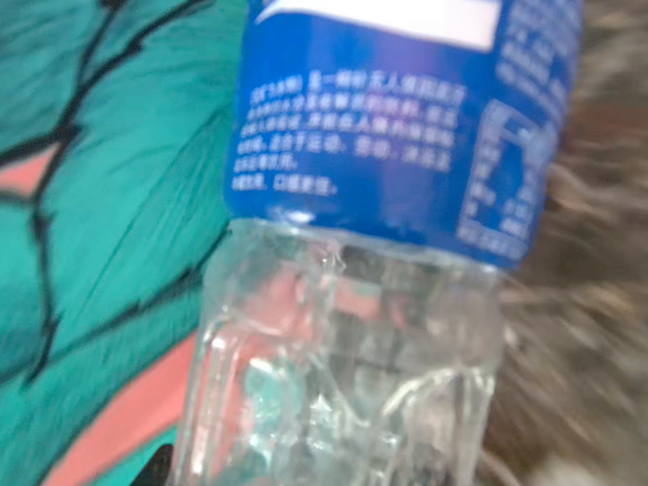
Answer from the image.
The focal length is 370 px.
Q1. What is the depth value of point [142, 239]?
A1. around 10.0 cm

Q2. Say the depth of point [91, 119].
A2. around 8.3 cm

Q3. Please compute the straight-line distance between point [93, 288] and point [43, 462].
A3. around 4.6 cm

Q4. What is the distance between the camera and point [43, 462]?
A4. around 9.2 cm

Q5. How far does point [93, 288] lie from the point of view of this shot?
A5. around 9.2 cm

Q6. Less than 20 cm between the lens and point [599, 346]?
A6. yes

